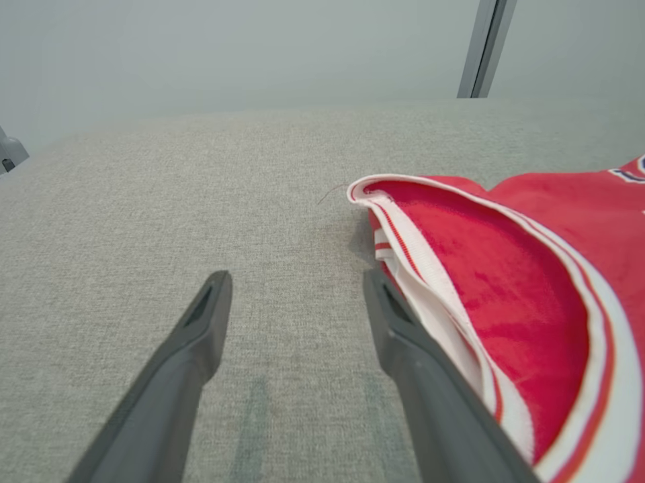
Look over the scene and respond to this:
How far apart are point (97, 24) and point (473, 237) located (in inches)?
28.58

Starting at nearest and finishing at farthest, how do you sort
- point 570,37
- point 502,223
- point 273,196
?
1. point 502,223
2. point 273,196
3. point 570,37

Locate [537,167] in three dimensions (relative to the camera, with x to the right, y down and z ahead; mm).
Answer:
(157, -54, 248)

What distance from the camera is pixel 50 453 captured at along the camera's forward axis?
0.385 feet

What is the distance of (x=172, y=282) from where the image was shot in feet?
0.58

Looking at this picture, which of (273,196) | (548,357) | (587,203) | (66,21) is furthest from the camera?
(66,21)

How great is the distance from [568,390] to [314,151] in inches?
9.09

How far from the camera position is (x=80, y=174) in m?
0.28

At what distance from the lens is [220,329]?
3.37 inches

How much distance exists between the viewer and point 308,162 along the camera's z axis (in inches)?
10.45

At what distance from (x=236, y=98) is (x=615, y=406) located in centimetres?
69.9

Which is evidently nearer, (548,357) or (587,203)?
(548,357)

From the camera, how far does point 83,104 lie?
64.6cm

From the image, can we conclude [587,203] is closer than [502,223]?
No

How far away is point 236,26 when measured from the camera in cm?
57.9

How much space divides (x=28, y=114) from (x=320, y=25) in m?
0.63

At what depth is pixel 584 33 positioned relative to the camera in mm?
613

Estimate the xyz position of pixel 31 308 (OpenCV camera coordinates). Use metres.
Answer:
(-0.159, 0.037, 0.166)

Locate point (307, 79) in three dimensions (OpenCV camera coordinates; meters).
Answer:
(-0.030, -0.309, 0.640)

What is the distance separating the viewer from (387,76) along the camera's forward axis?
0.65m

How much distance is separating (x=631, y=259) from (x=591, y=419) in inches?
2.96

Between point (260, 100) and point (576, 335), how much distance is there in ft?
2.17
